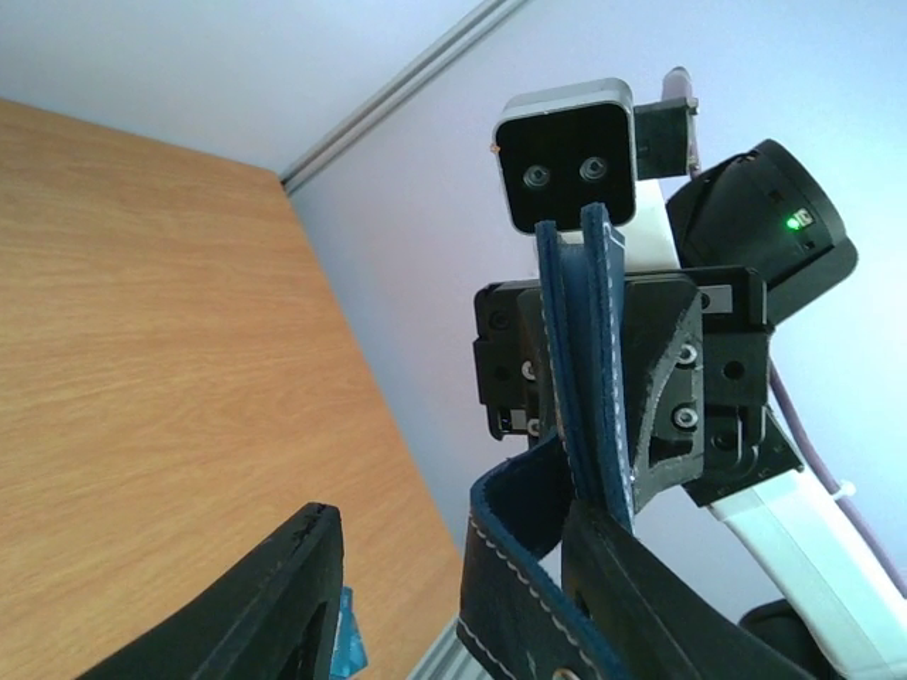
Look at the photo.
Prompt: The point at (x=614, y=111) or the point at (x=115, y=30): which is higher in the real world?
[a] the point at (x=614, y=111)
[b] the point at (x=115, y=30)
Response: a

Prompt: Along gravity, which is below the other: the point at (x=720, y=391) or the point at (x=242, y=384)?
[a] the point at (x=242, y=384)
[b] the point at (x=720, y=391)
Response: a

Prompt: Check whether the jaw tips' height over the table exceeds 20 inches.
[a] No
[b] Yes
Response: a

